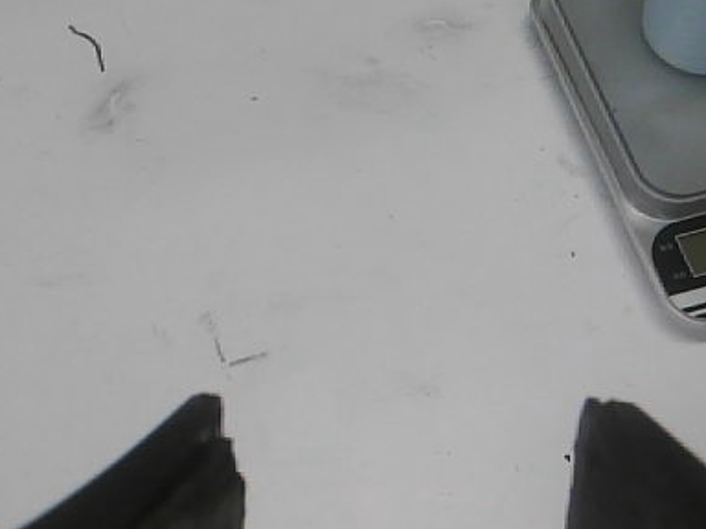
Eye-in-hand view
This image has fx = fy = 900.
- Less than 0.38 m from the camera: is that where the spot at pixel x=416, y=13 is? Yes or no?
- No.
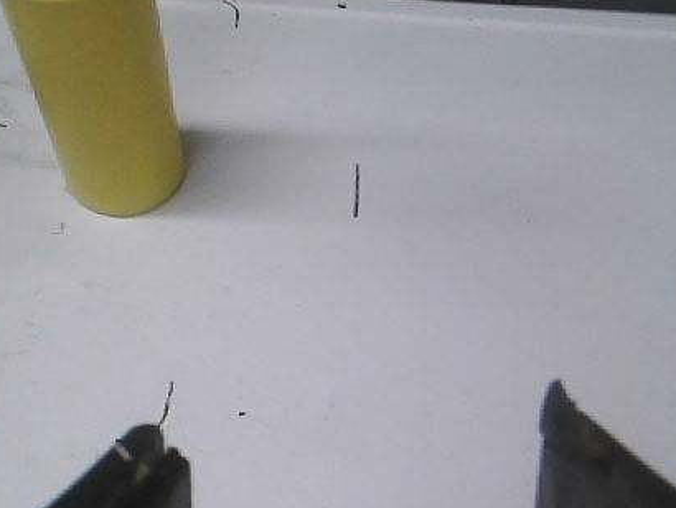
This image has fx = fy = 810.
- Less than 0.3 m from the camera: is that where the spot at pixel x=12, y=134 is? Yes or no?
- No.
